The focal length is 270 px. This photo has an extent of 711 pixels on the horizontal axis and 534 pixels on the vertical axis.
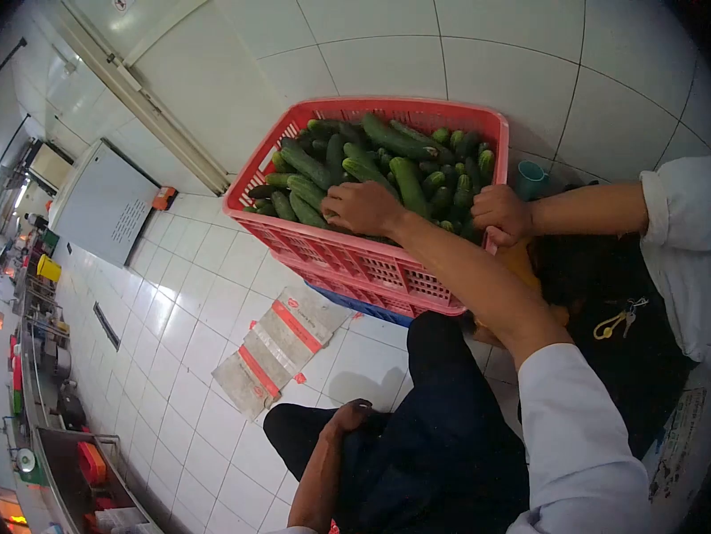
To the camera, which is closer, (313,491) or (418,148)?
(313,491)

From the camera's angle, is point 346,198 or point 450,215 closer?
point 346,198

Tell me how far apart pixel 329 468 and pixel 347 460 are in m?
0.042

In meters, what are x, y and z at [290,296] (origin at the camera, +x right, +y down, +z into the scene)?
(-0.319, 0.142, 1.304)

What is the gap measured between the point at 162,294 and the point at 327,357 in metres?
1.362

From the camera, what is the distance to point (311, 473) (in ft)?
1.345

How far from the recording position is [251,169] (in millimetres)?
645

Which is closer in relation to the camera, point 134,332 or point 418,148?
point 418,148

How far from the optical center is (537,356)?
215 mm

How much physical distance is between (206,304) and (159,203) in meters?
1.284

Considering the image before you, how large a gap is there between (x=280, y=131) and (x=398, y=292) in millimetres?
546

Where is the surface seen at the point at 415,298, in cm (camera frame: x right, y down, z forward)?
(14.0, 7.4, 62.8)

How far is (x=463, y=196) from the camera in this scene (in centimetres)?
54.1

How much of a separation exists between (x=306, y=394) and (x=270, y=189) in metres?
0.843

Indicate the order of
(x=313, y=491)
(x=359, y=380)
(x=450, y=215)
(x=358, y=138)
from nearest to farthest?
(x=313, y=491), (x=450, y=215), (x=358, y=138), (x=359, y=380)

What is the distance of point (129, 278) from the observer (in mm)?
1846

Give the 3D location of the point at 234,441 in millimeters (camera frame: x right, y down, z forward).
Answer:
(-593, 862, 1050)

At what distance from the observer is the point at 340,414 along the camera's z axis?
588mm

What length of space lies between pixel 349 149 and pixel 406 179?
17.4 cm

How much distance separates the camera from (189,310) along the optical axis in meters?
1.442

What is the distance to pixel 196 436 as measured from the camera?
3.621 ft

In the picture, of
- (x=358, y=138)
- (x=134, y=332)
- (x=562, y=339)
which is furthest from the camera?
(x=134, y=332)

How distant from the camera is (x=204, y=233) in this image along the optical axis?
1.649m
